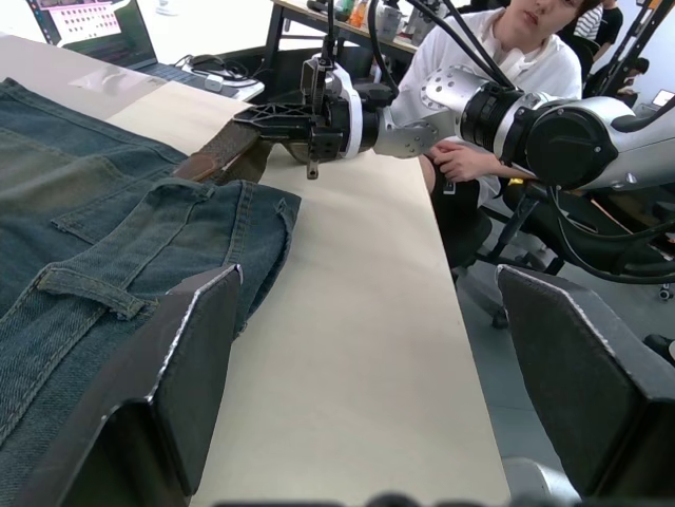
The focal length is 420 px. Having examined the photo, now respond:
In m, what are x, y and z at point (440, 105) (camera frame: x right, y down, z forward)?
(0.101, -0.136, 0.394)

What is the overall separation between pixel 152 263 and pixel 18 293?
0.07m

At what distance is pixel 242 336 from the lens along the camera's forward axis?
27.2 cm

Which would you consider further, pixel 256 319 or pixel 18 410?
pixel 256 319

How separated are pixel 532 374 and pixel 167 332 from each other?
2.87 inches

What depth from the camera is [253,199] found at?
14.54 inches

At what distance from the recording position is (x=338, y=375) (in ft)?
0.87

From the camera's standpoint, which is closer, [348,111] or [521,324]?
[521,324]

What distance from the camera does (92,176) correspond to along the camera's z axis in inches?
14.21

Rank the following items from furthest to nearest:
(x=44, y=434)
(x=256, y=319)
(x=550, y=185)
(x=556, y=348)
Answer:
(x=550, y=185)
(x=256, y=319)
(x=44, y=434)
(x=556, y=348)

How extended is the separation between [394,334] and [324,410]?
9.0 centimetres

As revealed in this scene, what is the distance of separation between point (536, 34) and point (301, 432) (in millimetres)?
1101

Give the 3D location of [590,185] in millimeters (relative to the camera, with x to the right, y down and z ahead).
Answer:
(204, -49, 326)

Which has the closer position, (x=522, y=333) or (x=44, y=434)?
(x=522, y=333)

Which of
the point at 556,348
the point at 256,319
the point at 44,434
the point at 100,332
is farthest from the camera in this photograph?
the point at 256,319

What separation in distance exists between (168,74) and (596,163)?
1082mm

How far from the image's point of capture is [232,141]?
0.38m

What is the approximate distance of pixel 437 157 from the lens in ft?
3.40

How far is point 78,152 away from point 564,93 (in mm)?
1086

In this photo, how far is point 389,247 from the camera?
404 millimetres

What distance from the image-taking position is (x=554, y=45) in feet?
3.37

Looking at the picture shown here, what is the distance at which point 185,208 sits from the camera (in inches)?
13.49

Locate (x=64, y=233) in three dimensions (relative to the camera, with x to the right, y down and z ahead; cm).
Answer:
(-19.2, -1.0, 29.4)
